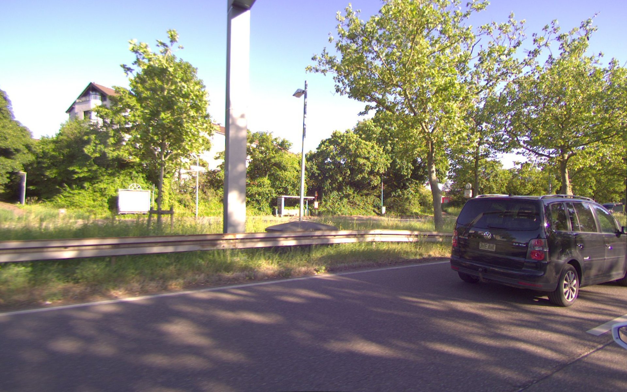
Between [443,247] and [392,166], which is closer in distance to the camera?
[443,247]

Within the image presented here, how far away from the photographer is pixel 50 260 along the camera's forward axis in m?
5.36

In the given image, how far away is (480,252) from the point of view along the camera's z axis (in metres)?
4.43

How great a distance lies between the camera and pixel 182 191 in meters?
35.9

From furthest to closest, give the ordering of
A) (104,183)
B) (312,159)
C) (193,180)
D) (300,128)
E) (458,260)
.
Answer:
(312,159) → (193,180) → (104,183) → (300,128) → (458,260)

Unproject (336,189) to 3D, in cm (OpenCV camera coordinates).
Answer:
(269, -115, 4242)

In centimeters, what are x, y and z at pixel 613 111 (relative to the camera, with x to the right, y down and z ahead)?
(1788, -499, 1929)

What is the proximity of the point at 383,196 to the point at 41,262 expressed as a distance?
1716 inches

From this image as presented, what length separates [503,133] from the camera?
71.5 ft

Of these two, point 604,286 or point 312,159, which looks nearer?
point 604,286

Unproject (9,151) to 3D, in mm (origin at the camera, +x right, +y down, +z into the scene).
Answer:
(-31231, -4614, 32802)

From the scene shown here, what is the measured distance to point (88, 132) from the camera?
29.4 meters

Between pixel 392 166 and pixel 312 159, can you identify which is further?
pixel 392 166

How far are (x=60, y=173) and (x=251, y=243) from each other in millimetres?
35864

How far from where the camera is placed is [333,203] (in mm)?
42455

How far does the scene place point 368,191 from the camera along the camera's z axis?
4451cm

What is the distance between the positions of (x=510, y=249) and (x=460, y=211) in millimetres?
803

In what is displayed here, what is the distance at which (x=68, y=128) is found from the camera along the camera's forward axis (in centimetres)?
3224

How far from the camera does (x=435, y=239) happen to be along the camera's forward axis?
493 cm

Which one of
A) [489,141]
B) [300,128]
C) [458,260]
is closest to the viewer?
[458,260]

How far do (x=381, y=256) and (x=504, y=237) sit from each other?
383cm

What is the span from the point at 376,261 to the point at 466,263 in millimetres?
3151

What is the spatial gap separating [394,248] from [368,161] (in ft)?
101
